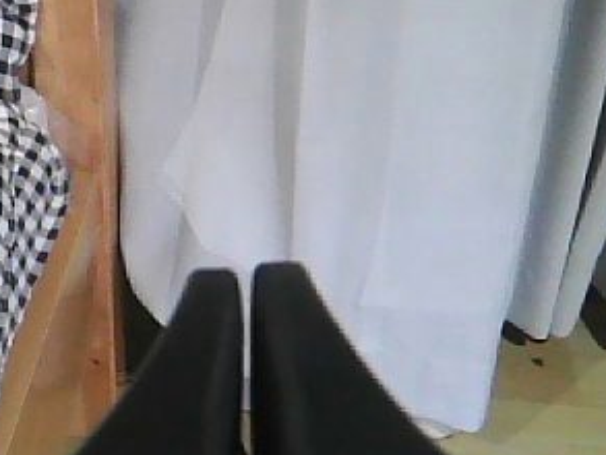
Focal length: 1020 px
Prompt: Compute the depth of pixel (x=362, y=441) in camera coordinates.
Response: ~8.4 cm

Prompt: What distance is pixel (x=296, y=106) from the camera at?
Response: ~93.2 cm

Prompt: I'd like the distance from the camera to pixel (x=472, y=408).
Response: ~119.6 cm

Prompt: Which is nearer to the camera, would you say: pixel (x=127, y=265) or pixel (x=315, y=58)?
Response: Pixel (x=315, y=58)

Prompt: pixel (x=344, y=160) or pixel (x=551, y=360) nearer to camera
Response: Pixel (x=344, y=160)

